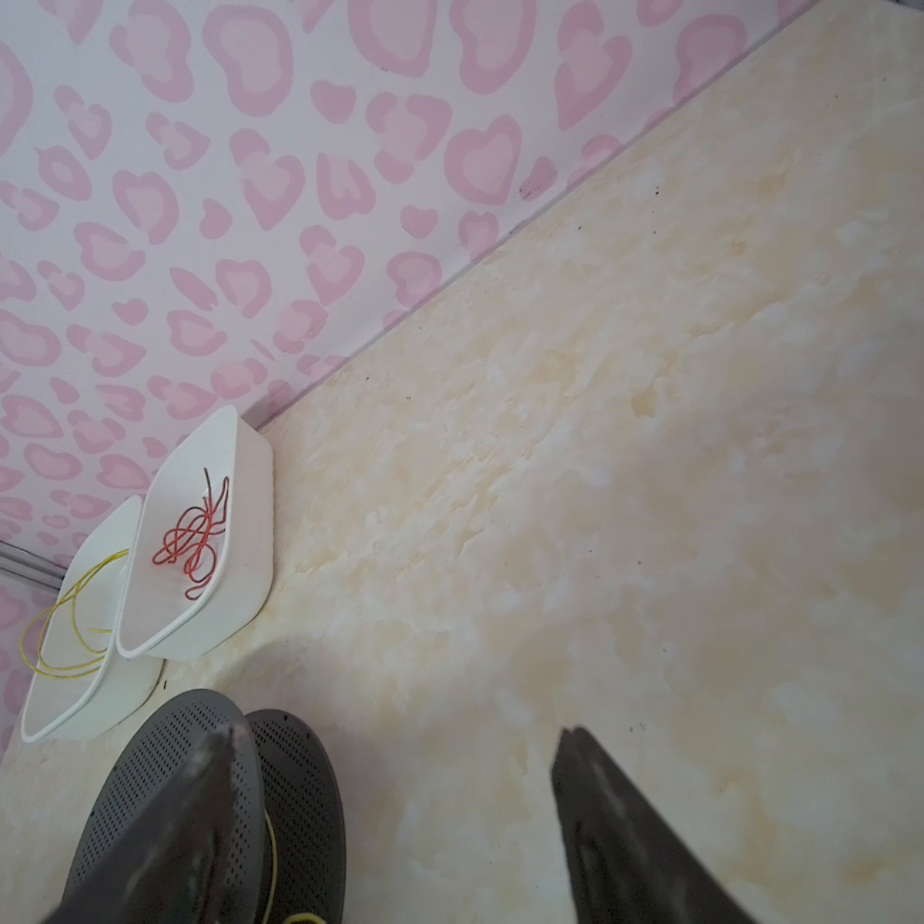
the grey spool at (197, 710) from gripper fingertips	305mm
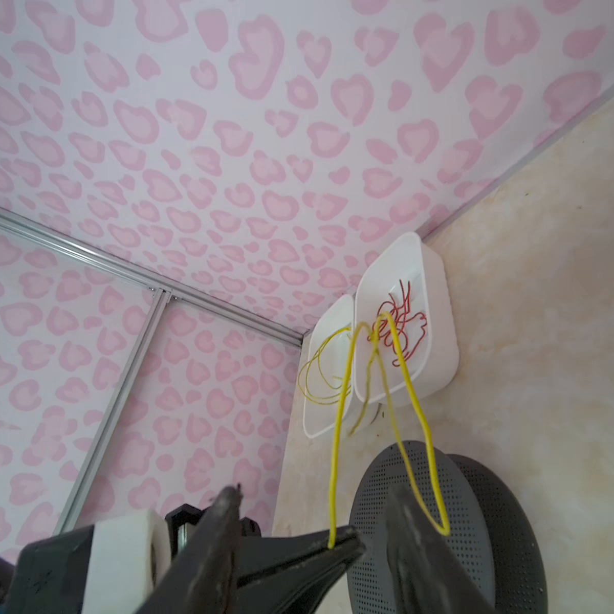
the grey spool at (370, 580) from gripper fingertips	357mm
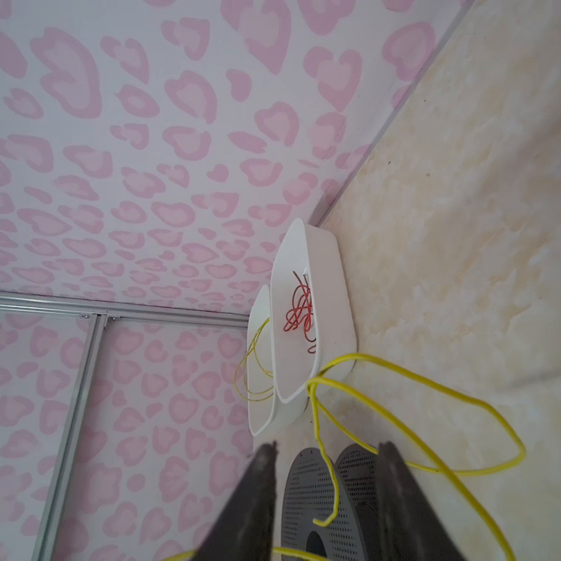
the grey spool at (343, 542) from gripper fingertips	240mm
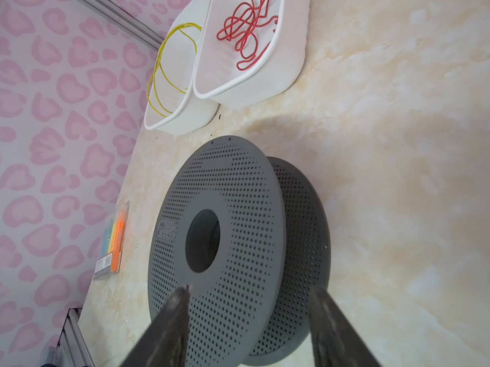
the dark grey perforated round spool at (308, 237) from gripper fingertips	154mm
